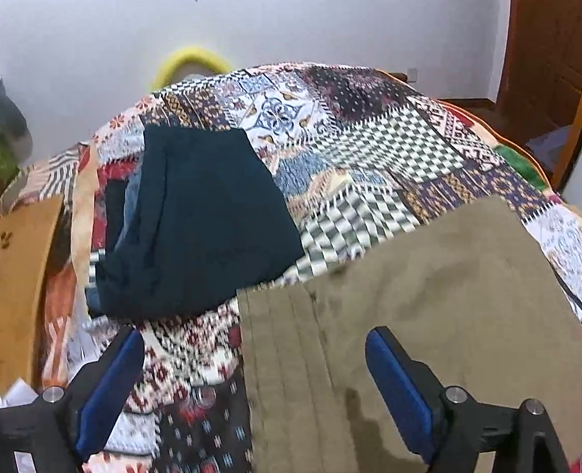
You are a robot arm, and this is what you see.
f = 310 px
- Find the folded dark navy garment. Give the pixel, then the depth in mm.
- column 198, row 224, 377 mm
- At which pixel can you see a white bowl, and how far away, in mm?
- This image doesn't seem to have a white bowl in it.
